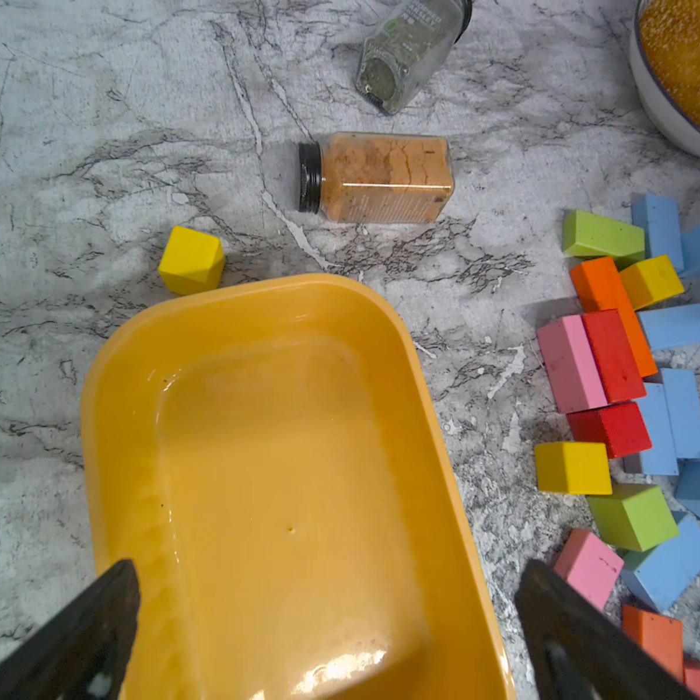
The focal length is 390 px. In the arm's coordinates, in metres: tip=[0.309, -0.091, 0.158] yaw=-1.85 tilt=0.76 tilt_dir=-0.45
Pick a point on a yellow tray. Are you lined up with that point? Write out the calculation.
Yellow tray: pixel (272, 487)
Going straight down, the gripper lands at: (283, 517)
Gap right in the image ≈ -0.007 m
Gap up in the image ≈ 0.016 m
Image right, in the arm's axes = (cos(yaw), sin(yaw)) = (cos(-1.85), sin(-1.85)) = (-0.276, -0.961)
Image up, in the arm's axes = (-sin(yaw), cos(yaw)) = (0.961, -0.276)
Move = gap right * image right + gap up * image up = -0.007 * (-0.276, -0.961) + 0.016 * (0.961, -0.276) = (0.017, 0.002) m
Target = tip + move = (0.309, -0.091) + (0.017, 0.002) = (0.326, -0.089) m
Distance to move = sqrt(0.017^2 + 0.002^2) = 0.017 m
Lined up (within 0.02 m)? 0.017 < 0.02, so yes
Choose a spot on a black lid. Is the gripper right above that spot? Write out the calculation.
Black lid: pixel (307, 149)
Going straight down, the gripper lands at: (283, 517)
Gap right in the image ≈ 0.008 m
Gap up in the image ≈ 0.211 m
Image right, in the arm's axes = (cos(yaw), sin(yaw)) = (cos(-1.85), sin(-1.85)) = (-0.276, -0.961)
Image up, in the arm's axes = (-sin(yaw), cos(yaw)) = (0.961, -0.276)
Move = gap right * image right + gap up * image up = 0.008 * (-0.276, -0.961) + 0.211 * (0.961, -0.276) = (0.201, -0.066) m
Target = tip + move = (0.309, -0.091) + (0.201, -0.066) = (0.510, -0.157) m
Distance to move = sqrt(0.201^2 + (-0.066)^2) = 0.212 m
Lined up (within 0.02 m)? 0.212 >= 0.02, so no
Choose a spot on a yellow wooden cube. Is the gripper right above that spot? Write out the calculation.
Yellow wooden cube: pixel (650, 280)
Going straight down, the gripper lands at: (283, 517)
Gap right in the image ≈ 0.255 m
Gap up in the image ≈ 0.147 m
Image right, in the arm's axes = (cos(yaw), sin(yaw)) = (cos(-1.85), sin(-1.85)) = (-0.276, -0.961)
Image up, in the arm's axes = (-sin(yaw), cos(yaw)) = (0.961, -0.276)
Move = gap right * image right + gap up * image up = 0.255 * (-0.276, -0.961) + 0.147 * (0.961, -0.276) = (0.071, -0.286) m
Target = tip + move = (0.309, -0.091) + (0.071, -0.286) = (0.380, -0.377) m
Distance to move = sqrt(0.071^2 + (-0.286)^2) = 0.295 m
Lined up (within 0.02 m)? 0.295 >= 0.02, so no
